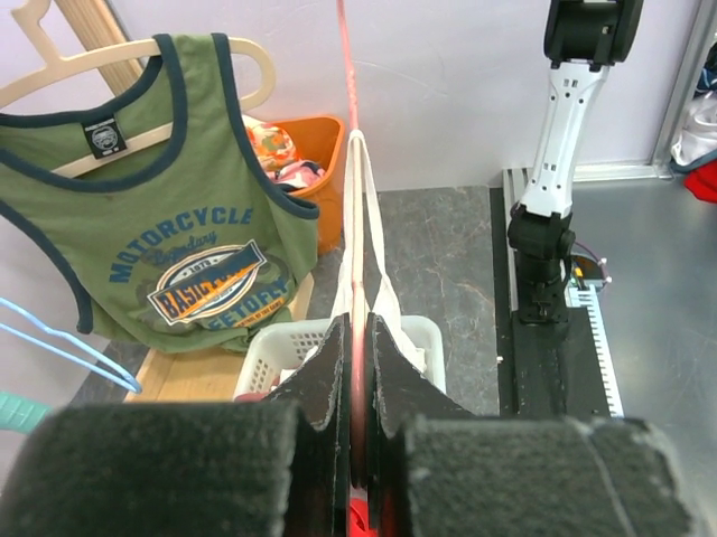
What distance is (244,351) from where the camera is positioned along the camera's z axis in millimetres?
684

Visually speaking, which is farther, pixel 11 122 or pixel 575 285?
pixel 575 285

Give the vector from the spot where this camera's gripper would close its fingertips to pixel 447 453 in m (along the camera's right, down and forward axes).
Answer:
(0.008, -0.005, -0.117)

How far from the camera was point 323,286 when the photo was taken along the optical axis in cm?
81.6

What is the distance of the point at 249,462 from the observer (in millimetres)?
32

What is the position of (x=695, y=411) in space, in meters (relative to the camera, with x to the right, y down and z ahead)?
(0.410, 0.176, 0.539)

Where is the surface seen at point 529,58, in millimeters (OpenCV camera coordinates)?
(293, -378, 777)

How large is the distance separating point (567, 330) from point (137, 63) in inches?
26.66

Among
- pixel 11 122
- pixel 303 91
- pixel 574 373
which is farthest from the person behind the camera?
pixel 303 91

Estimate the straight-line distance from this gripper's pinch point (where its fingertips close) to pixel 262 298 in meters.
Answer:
0.574

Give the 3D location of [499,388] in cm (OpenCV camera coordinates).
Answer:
(18.9, 16.8, 61.7)

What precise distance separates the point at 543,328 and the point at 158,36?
628mm

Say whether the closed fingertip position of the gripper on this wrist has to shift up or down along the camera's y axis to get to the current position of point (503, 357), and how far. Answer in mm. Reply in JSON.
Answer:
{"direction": "down", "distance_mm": 111}

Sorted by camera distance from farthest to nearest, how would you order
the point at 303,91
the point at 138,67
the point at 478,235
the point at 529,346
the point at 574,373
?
the point at 303,91 > the point at 478,235 > the point at 529,346 > the point at 574,373 > the point at 138,67

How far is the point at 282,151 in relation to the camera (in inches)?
36.98

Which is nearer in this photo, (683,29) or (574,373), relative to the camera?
(574,373)

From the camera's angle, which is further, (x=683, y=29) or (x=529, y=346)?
(x=683, y=29)

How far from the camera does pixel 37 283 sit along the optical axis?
71.2 centimetres

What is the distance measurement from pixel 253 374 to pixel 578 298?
1.652 ft

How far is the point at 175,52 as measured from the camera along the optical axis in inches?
18.77

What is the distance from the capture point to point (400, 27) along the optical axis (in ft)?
2.537

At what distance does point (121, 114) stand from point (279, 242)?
275 millimetres

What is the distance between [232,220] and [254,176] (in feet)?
0.255

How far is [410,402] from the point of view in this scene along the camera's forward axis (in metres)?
0.078

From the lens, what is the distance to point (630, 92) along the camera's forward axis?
2.577ft

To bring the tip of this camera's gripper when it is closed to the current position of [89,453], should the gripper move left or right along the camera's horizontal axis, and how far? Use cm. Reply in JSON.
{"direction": "left", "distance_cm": 1.9}

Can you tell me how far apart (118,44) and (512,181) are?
0.730 meters
